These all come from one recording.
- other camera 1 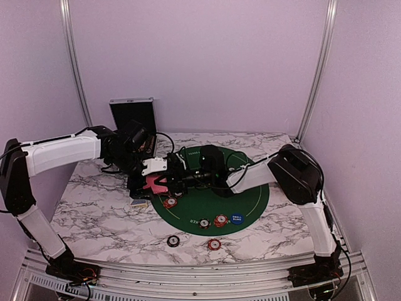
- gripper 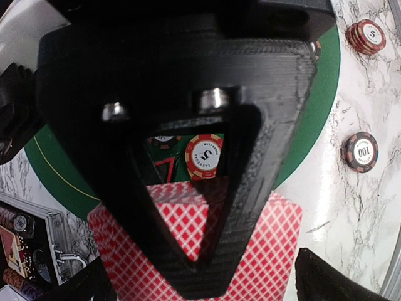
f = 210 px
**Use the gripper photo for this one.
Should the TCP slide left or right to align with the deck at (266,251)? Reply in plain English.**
From what I can see, right.

